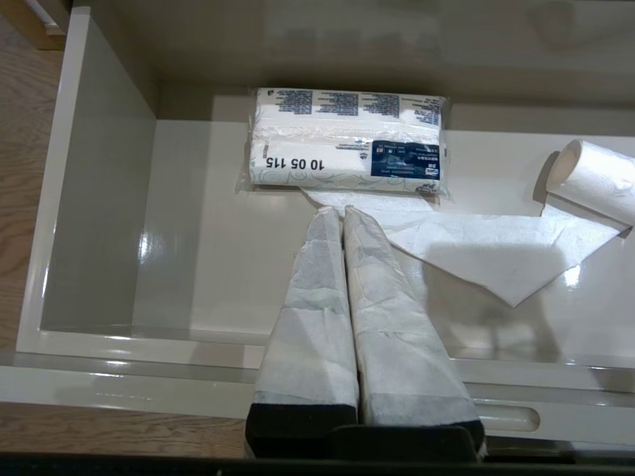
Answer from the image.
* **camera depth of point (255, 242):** 44.7 cm
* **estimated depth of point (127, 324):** 42.4 cm
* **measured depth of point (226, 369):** 26.9 cm
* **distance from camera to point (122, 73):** 38.2 cm
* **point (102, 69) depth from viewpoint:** 34.9 cm
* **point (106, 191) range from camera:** 37.1 cm
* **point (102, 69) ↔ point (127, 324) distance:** 23.6 cm
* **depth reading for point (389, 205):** 45.3 cm
